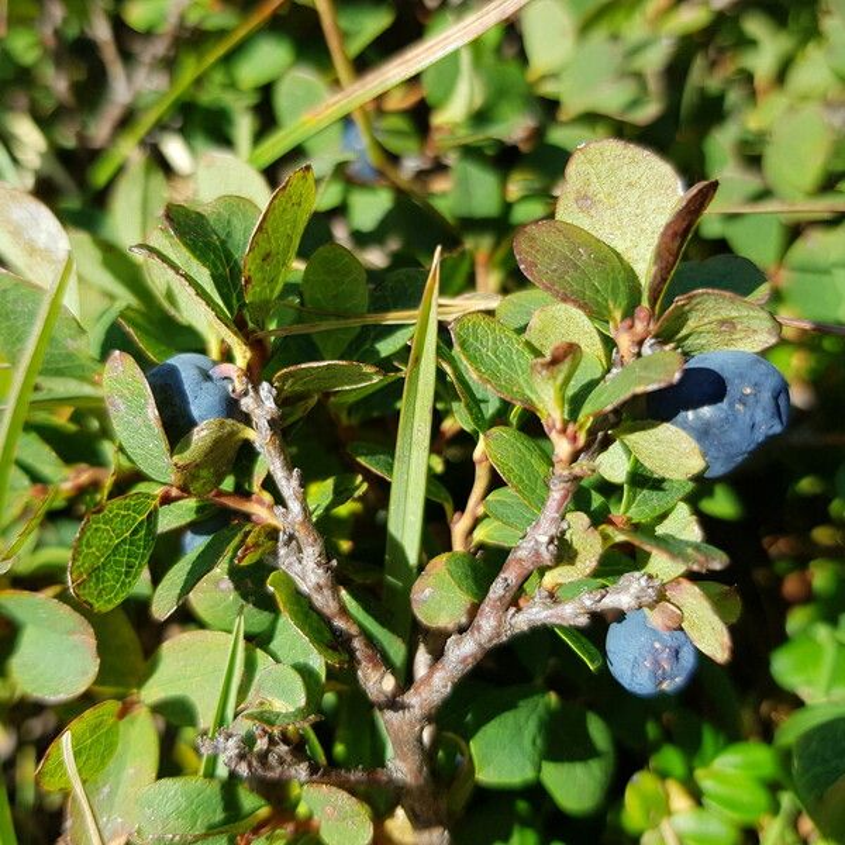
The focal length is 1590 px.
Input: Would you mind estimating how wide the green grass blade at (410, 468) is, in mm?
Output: Approximately 3mm.
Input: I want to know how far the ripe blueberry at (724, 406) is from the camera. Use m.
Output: Approximately 0.12m.
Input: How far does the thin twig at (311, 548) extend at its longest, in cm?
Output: Approximately 3cm.
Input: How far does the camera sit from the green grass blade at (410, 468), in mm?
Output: Approximately 138mm.
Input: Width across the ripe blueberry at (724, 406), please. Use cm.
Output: Approximately 1cm.
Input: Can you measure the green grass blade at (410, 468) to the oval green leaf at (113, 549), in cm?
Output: Approximately 3cm.
